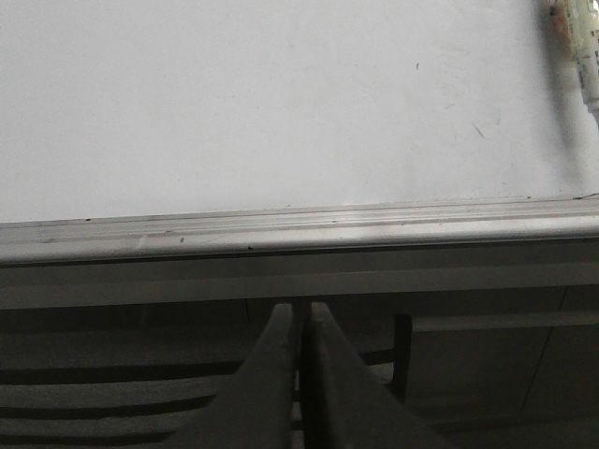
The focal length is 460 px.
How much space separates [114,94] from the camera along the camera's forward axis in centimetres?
23.9

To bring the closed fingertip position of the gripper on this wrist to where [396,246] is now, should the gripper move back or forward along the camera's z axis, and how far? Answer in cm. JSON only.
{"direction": "forward", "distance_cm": 11.3}

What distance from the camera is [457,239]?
0.23 m

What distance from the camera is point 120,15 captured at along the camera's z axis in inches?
9.44

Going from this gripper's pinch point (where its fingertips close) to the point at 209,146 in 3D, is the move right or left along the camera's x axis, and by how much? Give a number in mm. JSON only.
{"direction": "left", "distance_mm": 46}

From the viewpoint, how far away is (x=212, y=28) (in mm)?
237

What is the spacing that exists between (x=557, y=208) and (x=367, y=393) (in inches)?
7.52

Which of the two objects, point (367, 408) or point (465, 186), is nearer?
point (367, 408)

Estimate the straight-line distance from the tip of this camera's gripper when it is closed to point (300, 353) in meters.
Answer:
0.02

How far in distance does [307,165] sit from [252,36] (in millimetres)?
71

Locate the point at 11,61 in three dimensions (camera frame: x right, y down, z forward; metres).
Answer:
(-0.150, -0.075, 0.243)

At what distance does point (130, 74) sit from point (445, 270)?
19.2 cm

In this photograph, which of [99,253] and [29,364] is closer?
[99,253]

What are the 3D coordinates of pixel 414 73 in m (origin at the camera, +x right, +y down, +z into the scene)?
(0.057, -0.066, 0.231)

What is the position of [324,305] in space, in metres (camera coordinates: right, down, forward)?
(0.006, 0.024, 0.111)

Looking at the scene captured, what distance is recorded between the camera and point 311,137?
0.23 meters

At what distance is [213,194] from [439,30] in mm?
139

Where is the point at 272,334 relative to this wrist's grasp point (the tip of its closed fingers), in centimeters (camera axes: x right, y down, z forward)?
(-0.5, -0.7, -2.3)

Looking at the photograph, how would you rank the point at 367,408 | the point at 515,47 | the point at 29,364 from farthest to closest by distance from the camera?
the point at 29,364, the point at 515,47, the point at 367,408

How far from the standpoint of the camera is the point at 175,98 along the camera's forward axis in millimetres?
237

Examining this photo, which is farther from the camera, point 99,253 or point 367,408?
point 99,253

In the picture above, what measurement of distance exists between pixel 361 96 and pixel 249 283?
0.371 feet

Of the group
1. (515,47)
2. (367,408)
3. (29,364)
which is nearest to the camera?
(367,408)

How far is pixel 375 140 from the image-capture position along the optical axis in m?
0.23

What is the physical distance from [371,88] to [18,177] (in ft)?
0.61

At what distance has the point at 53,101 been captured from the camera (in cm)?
24.1

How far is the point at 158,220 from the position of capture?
0.777 ft
